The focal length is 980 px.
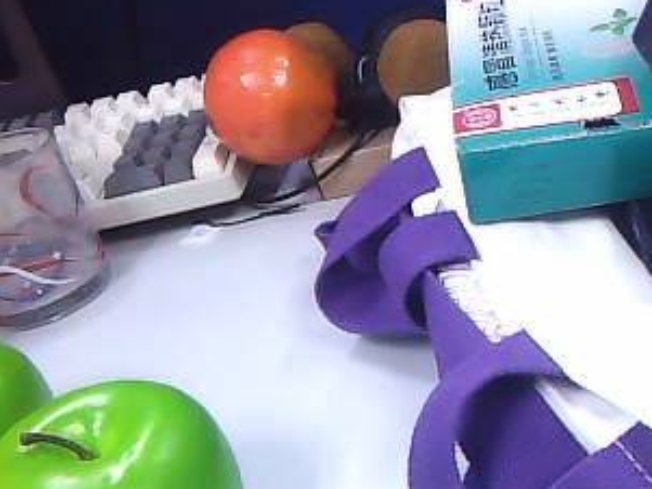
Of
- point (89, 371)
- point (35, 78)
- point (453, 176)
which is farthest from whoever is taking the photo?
point (35, 78)

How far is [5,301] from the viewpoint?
22.37 inches

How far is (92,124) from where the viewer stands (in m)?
0.687

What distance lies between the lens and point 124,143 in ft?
2.162

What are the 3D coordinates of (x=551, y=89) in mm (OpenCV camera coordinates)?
(87, -61, 376)

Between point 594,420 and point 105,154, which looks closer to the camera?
point 594,420

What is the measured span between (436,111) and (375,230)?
7.1 centimetres

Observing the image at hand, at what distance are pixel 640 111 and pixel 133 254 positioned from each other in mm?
359

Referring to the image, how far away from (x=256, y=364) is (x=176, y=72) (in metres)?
0.353

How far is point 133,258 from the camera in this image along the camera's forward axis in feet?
2.014

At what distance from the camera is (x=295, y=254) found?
21.71 inches

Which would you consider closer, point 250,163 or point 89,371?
point 89,371

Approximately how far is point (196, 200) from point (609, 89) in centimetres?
30.1

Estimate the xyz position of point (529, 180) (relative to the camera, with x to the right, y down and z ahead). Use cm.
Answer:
(7.7, -2.4, 36.8)

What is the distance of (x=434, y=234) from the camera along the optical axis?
382 mm

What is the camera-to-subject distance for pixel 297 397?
43.0 centimetres

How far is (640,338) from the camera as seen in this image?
314 millimetres

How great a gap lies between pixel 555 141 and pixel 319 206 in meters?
0.258

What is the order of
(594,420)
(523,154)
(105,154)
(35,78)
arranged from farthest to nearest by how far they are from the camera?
(35,78) → (105,154) → (523,154) → (594,420)

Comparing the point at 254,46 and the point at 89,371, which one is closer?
the point at 89,371

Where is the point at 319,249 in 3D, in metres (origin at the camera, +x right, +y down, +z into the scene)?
(-0.003, 0.003, 0.548)

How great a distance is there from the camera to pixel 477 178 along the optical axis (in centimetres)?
37.0

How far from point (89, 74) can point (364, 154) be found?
276 millimetres
